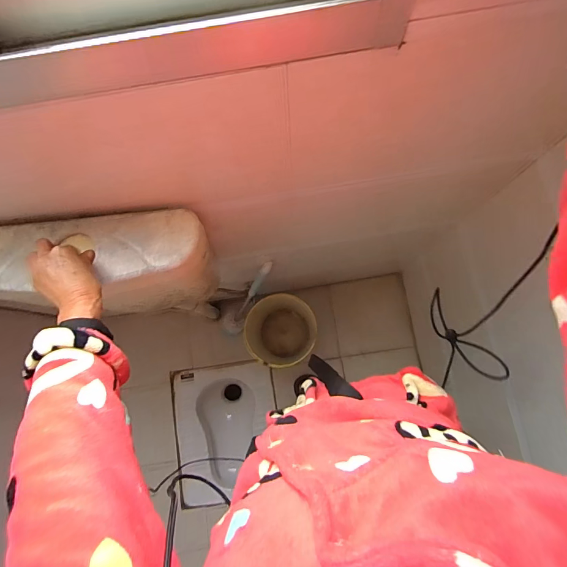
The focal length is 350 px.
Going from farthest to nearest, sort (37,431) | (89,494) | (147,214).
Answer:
(147,214), (37,431), (89,494)

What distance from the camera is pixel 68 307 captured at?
45.6 centimetres

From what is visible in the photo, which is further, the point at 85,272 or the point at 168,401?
the point at 168,401

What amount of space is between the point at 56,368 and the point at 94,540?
18.7cm

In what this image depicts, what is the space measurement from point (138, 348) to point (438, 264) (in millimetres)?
1219

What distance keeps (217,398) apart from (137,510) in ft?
4.427

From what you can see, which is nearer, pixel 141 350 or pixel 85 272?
pixel 85 272

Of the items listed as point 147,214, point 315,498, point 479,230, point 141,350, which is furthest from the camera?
point 141,350

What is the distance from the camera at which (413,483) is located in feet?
0.811

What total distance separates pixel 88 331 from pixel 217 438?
128.6 cm

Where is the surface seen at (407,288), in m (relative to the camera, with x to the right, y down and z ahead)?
(0.525, 0.019, 1.477)

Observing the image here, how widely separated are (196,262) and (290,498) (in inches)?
16.55

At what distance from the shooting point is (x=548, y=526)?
180mm

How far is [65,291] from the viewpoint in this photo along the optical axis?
46.4cm

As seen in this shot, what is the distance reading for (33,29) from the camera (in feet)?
1.024

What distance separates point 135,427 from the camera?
1458 mm

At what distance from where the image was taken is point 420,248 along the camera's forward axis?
1113 mm

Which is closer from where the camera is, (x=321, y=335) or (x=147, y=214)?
(x=147, y=214)

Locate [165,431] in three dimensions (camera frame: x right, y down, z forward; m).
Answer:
(-0.505, 0.630, 1.486)

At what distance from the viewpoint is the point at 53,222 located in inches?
22.23

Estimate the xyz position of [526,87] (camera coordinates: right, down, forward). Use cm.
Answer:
(45.1, -36.5, 64.8)

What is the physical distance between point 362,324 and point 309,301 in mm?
250

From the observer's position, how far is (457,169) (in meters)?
0.851
